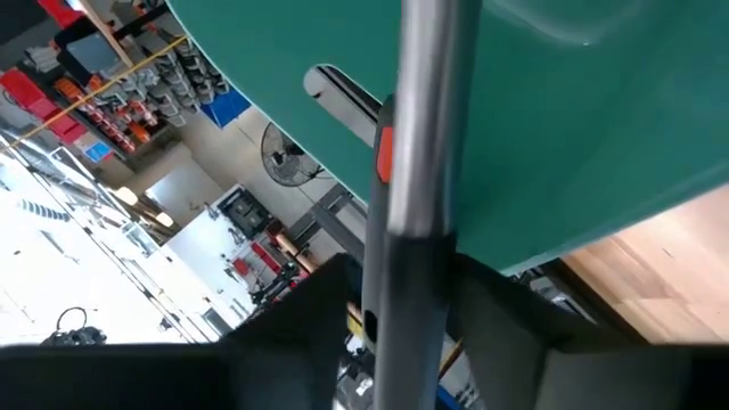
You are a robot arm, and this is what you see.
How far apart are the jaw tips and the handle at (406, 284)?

approximately 13 millimeters

